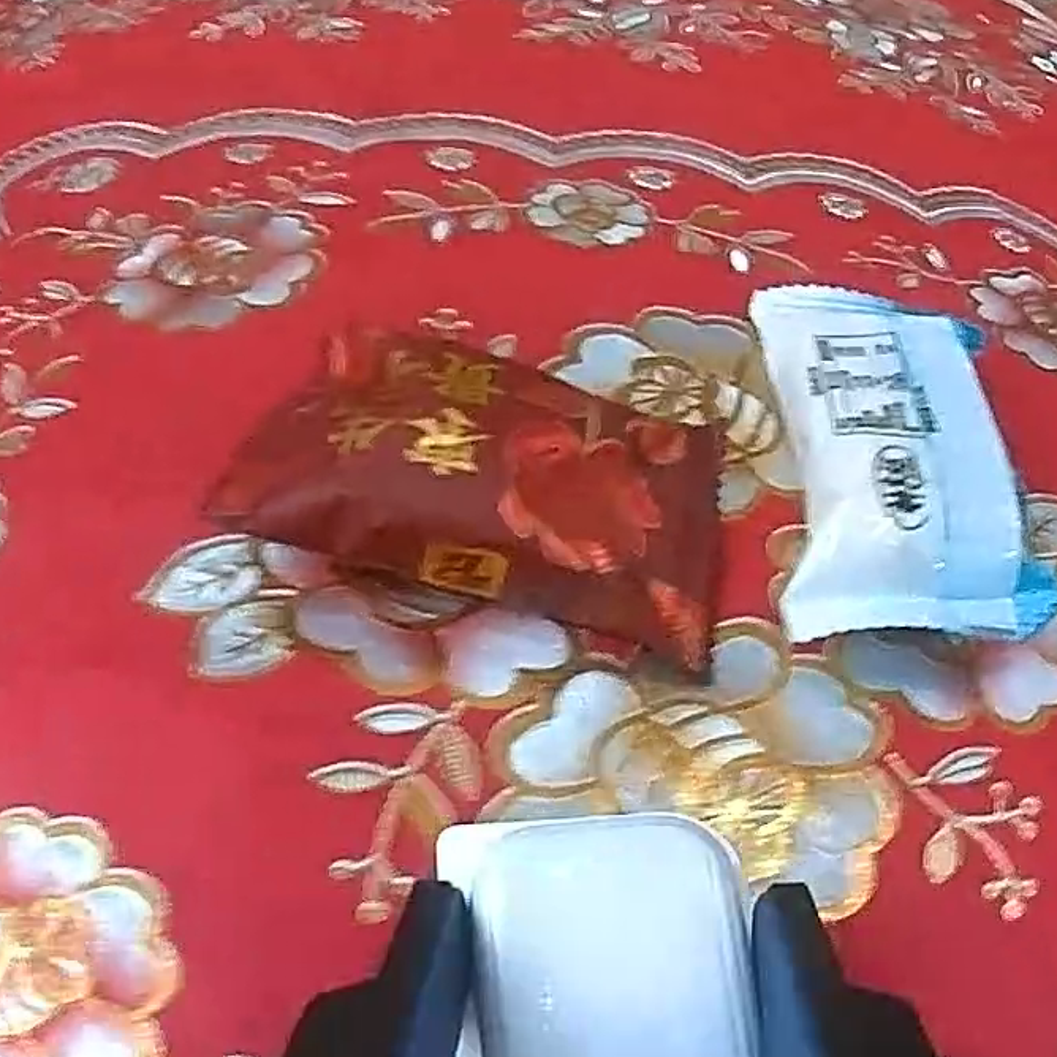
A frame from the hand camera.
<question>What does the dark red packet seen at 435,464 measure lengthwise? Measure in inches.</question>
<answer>around 3 inches</answer>
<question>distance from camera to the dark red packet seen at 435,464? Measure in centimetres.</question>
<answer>around 14 centimetres</answer>
